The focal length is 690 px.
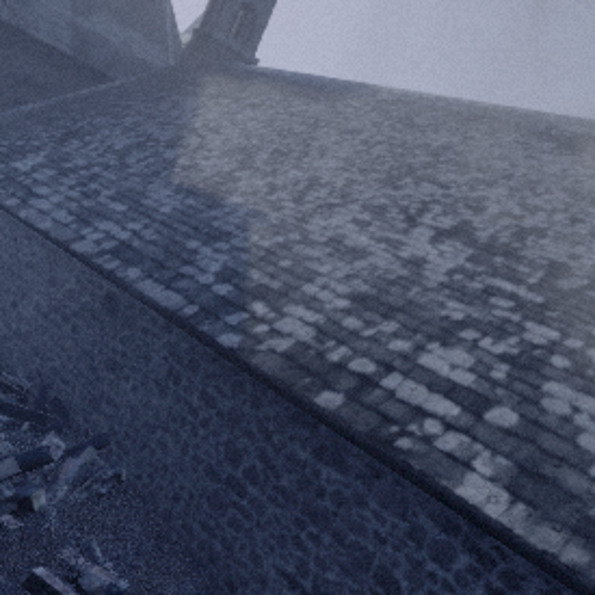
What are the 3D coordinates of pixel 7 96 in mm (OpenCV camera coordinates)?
(-8892, -6398, 23939)

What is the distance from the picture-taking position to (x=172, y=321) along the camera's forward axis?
33.9ft

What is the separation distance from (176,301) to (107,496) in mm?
2783

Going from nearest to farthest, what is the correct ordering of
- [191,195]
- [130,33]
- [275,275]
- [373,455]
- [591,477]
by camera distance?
1. [591,477]
2. [373,455]
3. [275,275]
4. [191,195]
5. [130,33]

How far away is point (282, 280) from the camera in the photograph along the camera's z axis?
1044cm

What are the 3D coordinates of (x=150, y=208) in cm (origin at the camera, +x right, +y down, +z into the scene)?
(-267, -170, 1394)

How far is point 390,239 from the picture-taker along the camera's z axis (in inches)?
426

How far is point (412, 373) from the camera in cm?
790

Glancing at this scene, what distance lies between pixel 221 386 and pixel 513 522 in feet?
15.3

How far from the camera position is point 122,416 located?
1095cm

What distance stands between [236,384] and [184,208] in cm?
533

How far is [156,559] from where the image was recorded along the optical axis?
8.69 meters

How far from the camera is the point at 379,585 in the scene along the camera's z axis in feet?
22.5

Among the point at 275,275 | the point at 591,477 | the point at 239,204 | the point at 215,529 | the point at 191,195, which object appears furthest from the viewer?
the point at 191,195

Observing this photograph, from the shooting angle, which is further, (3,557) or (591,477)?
(3,557)

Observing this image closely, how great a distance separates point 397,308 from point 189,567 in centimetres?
415

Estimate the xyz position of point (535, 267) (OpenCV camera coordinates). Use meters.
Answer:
(3.37, -0.43, 9.32)

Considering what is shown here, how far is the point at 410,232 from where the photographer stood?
1090 cm

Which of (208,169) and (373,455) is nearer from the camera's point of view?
(373,455)

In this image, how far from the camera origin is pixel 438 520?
655 cm

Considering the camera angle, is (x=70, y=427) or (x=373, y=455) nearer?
(x=373, y=455)

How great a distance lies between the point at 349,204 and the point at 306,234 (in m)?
1.20

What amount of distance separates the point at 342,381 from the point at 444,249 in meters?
3.20
